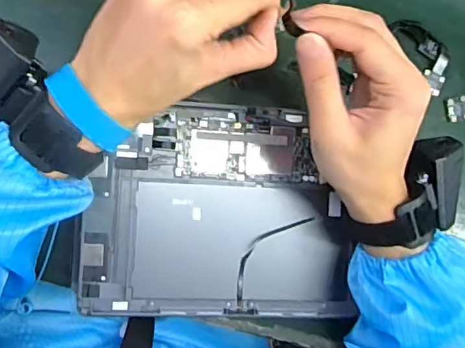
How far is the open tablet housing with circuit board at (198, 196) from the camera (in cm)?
38.5
